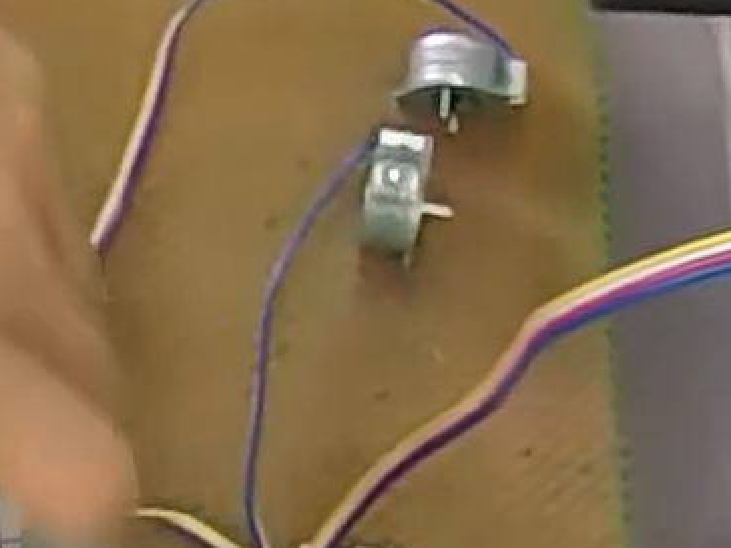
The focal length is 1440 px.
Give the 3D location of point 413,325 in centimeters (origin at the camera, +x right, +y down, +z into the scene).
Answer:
(1.1, 1.2, 34.3)

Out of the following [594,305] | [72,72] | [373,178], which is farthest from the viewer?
[72,72]

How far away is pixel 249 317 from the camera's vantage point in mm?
341

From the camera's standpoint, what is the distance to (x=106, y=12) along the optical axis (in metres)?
0.373

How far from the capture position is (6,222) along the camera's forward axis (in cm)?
22.7

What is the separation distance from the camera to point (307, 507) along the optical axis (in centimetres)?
33.4

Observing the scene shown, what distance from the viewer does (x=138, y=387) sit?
340 millimetres

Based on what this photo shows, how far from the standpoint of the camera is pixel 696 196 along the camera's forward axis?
0.330 metres

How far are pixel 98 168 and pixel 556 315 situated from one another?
183 mm

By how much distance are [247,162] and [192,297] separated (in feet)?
0.119

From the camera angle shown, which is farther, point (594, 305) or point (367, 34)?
point (367, 34)

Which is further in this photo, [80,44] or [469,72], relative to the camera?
[80,44]

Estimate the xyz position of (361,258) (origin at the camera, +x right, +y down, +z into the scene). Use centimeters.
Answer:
(-0.1, -0.4, 34.7)

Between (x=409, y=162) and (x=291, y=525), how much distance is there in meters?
0.088

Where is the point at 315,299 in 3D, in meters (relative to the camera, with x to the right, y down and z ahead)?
(-0.012, 0.006, 0.348)

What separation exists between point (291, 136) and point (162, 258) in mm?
43

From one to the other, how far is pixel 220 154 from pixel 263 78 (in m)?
0.022

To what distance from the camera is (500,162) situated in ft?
1.146

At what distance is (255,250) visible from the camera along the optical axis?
0.352 meters

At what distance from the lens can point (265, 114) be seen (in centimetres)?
35.5

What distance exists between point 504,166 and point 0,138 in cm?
15.1

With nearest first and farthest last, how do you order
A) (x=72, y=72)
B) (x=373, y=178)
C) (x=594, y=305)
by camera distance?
(x=594, y=305) → (x=373, y=178) → (x=72, y=72)

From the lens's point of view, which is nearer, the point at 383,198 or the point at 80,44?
the point at 383,198
